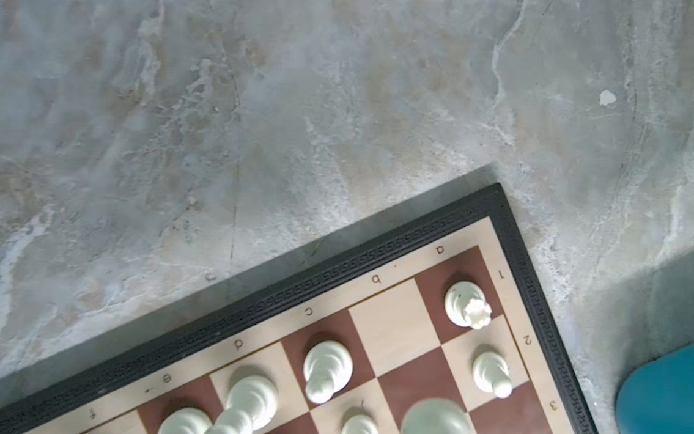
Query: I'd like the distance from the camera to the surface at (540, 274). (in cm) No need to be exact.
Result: 19 cm
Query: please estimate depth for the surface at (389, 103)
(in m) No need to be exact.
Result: 0.20 m
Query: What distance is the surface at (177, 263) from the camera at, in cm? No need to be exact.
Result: 20 cm
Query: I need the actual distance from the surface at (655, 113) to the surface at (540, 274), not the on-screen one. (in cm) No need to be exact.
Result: 10 cm
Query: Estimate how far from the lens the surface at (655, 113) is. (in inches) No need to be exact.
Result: 7 in
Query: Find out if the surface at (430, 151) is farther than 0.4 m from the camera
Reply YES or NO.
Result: NO
